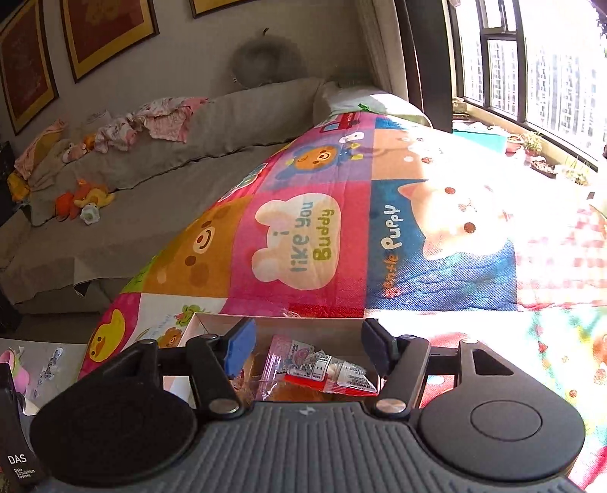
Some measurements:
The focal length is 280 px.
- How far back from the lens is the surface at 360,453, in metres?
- 0.043 m
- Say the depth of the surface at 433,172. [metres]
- 0.390 m
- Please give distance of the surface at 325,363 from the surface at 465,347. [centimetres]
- 19.0 cm
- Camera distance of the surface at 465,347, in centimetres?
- 8.1 cm
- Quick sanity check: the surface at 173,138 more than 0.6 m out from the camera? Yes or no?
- yes
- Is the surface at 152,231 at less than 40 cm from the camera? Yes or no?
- no
